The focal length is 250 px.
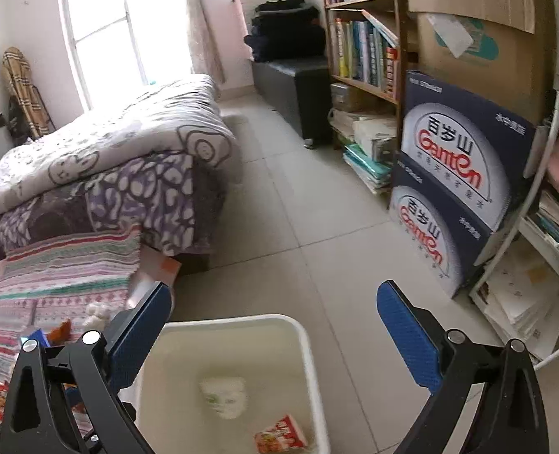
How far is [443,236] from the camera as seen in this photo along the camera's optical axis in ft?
1.749

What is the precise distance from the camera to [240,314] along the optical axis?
2.017 ft

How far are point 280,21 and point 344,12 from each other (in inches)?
30.54

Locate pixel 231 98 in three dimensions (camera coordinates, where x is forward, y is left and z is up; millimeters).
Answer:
(2227, 463, 1245)

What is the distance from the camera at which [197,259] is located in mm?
707

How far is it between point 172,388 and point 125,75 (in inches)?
107.51

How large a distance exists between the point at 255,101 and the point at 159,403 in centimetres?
220.6

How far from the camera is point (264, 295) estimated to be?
2.135 feet

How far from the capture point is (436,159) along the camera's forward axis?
1.671 ft

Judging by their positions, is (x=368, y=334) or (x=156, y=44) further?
(x=156, y=44)

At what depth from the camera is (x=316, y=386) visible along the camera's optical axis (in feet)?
0.793

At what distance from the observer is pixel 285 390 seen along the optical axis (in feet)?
1.345

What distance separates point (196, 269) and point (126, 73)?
2387 mm

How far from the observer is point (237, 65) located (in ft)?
6.750

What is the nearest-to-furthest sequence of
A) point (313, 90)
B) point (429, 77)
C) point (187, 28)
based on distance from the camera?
point (429, 77) < point (313, 90) < point (187, 28)

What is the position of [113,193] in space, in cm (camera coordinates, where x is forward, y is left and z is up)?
(48.8, 37.8, 7.3)

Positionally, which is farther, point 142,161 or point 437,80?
point 142,161

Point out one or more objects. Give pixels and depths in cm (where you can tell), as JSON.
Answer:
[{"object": "red snack wrapper", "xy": [281, 435]}, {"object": "folded quilt", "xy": [102, 159], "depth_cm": 50.6}, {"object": "white leaf-printed paper carton", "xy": [223, 398], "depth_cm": 40.7}, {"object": "bookshelf", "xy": [362, 48], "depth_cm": 70.7}]
